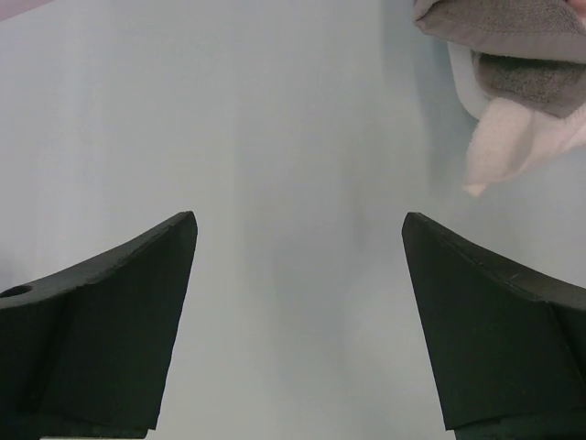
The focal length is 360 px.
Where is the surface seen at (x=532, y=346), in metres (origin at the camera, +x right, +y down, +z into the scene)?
(0.045, 0.024, 0.067)

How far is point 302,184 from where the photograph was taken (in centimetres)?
40.7

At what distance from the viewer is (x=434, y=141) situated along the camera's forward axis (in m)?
0.372

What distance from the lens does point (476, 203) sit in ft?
1.130

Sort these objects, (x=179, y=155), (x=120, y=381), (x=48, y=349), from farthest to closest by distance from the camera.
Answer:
(x=179, y=155) → (x=120, y=381) → (x=48, y=349)

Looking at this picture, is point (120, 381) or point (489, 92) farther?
point (489, 92)

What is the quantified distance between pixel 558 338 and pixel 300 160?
1.207 ft

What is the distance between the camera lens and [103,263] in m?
0.090

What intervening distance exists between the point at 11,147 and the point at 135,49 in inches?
10.63

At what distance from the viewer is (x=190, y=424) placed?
0.385 metres

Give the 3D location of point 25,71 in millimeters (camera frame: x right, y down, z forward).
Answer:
(-483, -268, 628)

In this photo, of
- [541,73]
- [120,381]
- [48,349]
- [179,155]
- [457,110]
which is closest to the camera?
[48,349]

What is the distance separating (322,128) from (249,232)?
0.482 feet

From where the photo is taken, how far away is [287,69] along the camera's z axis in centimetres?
45.2

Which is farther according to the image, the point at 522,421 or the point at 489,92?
the point at 489,92

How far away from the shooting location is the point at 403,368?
333 mm

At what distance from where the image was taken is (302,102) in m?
0.433

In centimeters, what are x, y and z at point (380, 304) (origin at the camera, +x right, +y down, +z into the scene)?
(8.2, 8.1, 35.1)

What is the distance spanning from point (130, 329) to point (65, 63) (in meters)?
0.682

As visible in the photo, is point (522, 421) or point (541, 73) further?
point (541, 73)

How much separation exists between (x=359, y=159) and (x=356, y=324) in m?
0.175

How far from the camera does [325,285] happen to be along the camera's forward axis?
37.2cm

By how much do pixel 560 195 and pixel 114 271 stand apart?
0.373 meters
